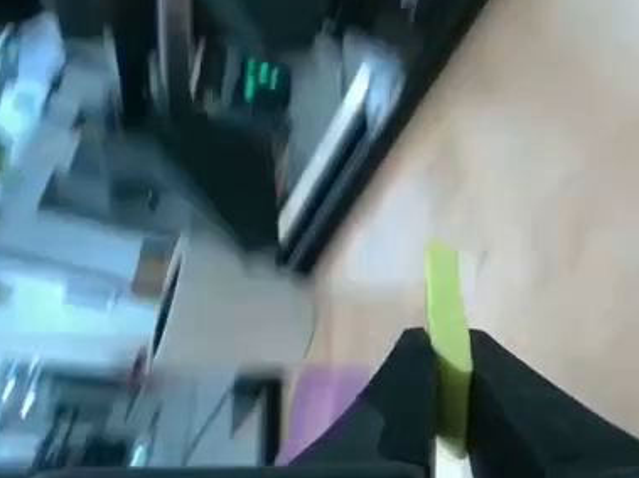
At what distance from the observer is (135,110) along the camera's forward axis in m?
0.20

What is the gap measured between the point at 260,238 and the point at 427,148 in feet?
1.00

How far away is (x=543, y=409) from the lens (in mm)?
67

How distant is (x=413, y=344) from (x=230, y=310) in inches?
17.32

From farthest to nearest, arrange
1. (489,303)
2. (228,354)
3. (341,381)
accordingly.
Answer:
(228,354), (341,381), (489,303)

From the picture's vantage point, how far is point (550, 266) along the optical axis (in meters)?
0.27

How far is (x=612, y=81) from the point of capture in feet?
0.86

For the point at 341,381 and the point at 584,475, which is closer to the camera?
the point at 584,475

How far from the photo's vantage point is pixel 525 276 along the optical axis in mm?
287

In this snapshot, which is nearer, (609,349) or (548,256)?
(609,349)

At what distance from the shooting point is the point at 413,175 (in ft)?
1.50

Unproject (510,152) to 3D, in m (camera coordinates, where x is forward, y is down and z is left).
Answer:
(0.335, -0.055, -0.121)

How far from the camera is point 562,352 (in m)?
0.25

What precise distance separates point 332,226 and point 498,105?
0.863ft

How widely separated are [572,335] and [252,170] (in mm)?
166

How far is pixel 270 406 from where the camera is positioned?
0.59 metres

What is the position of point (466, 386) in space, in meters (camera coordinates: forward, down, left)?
(0.086, 0.024, -0.024)

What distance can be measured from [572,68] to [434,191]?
14.3 centimetres

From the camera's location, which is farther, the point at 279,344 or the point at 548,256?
the point at 279,344

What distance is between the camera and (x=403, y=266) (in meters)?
0.43

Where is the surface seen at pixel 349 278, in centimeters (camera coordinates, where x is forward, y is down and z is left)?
(52.6, 3.8, -3.1)

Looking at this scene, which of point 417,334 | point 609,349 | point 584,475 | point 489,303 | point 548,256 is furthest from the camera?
point 489,303

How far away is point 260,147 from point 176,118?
30 mm
